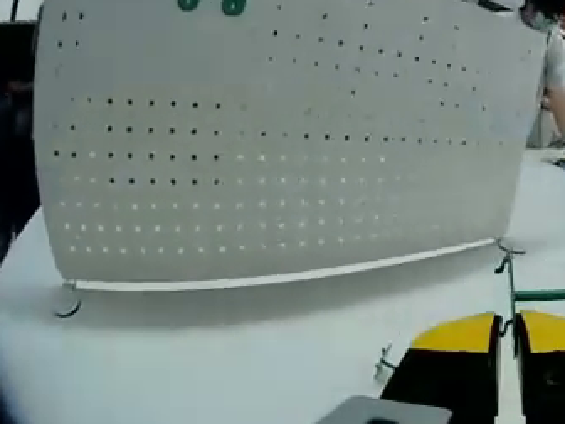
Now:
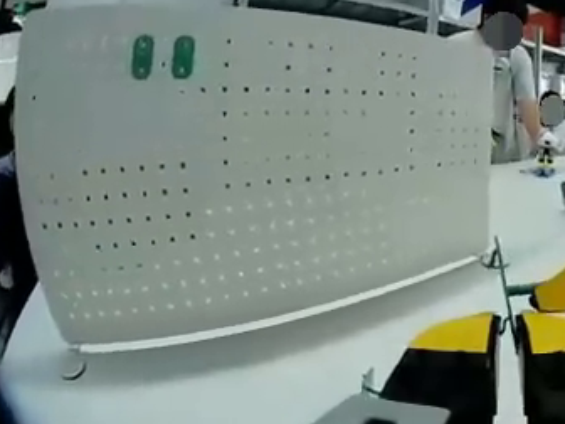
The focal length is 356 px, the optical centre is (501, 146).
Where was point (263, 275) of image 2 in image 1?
[283, 230]
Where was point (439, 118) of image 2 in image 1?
[484, 96]
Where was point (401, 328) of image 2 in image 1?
[415, 302]
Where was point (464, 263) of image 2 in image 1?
[483, 243]
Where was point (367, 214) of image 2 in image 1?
[398, 181]
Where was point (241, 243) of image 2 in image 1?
[265, 194]
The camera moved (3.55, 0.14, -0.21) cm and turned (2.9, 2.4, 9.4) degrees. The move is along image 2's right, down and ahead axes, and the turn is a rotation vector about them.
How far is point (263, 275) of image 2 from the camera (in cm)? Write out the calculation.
In image 1: (283, 230)
Lens distortion: too large to triangulate
Depth by eye ≈ 32.9 cm
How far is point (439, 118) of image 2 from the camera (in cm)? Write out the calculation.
In image 1: (484, 96)
Lens distortion: small
With the camera's turn undone = (484, 96) rotated by (-2.9, -2.4, -9.4) degrees = (463, 119)
Parallax in x = 463 − 439 = 24 px
Pixels from centre = 463 − 501 = -38 px
Depth = (focal length × move right − pixels from centre × move ahead) ÷ parallax = (356 × 3.55 − (-38) × (-0.21)) ÷ 24 = (1263.8 − 7.98) ÷ 24 = 1255.82 ÷ 24 = 52.3 cm
